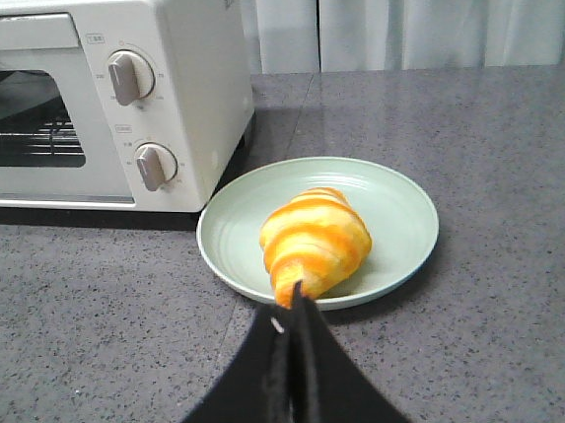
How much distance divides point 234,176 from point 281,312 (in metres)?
0.419

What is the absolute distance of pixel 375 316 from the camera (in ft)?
1.133

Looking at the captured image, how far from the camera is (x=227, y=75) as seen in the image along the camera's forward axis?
0.470 metres

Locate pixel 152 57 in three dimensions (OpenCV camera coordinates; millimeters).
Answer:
(-92, -108, 343)

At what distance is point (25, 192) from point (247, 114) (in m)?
0.236

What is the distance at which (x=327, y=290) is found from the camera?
36.1 centimetres

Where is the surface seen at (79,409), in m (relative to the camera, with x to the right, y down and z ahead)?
(-0.127, 0.124, 0.307)

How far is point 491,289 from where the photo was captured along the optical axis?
0.356 meters

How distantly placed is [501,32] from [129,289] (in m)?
0.592

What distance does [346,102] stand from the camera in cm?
64.9

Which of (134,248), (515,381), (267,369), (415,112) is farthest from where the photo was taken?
(415,112)

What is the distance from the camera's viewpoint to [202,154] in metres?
0.410

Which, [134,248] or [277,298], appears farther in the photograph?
[134,248]

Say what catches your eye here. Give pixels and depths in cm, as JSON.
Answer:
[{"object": "oven", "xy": [96, 92], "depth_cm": 36.9}, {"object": "pale green plate", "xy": [405, 204], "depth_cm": 42.6}, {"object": "bread", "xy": [314, 244], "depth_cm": 32.7}]

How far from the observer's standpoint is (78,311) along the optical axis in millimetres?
376

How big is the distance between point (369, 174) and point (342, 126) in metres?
0.149

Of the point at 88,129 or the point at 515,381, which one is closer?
the point at 515,381

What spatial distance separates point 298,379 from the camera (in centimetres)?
9.1
